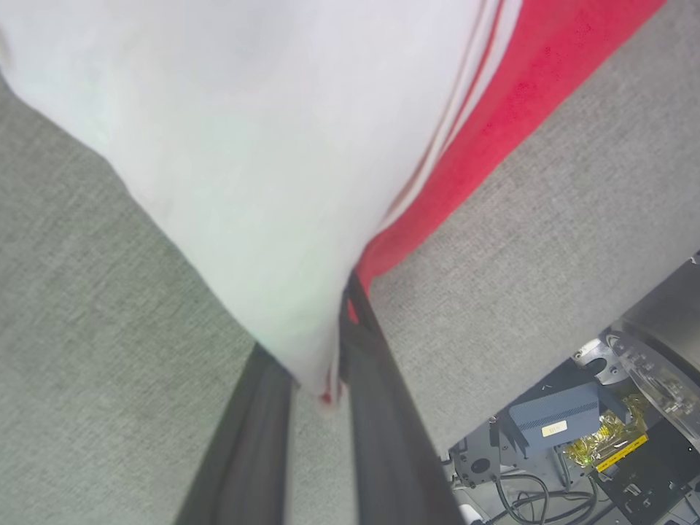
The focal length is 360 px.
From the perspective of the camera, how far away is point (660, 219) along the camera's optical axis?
13.6 cm

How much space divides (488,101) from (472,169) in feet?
0.07

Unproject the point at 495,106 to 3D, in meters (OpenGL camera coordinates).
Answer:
(0.043, 0.047, -0.105)

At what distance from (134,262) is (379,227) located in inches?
2.98

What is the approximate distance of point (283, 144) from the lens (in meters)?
0.09

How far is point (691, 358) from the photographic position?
306 mm

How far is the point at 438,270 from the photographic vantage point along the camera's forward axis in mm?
127

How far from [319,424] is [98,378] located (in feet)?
0.27

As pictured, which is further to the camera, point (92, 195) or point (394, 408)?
point (92, 195)

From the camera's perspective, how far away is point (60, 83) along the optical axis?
0.08 metres

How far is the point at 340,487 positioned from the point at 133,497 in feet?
0.29

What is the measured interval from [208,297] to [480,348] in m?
0.11

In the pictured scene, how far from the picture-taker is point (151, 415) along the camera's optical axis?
0.423 feet

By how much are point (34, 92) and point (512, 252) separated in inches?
5.98

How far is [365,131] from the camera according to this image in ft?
0.32

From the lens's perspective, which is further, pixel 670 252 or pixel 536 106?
pixel 670 252

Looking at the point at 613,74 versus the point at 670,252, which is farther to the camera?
the point at 670,252

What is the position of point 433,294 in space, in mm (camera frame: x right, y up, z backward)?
(30, -11, -131)

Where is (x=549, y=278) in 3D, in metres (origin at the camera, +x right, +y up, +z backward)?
(0.076, -0.006, -0.138)

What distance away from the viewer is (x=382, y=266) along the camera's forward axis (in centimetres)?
12.1

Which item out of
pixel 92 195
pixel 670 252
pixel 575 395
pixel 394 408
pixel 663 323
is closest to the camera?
pixel 394 408

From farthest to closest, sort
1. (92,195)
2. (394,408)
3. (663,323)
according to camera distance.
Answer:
(663,323) > (92,195) > (394,408)

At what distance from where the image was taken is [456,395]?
154 millimetres
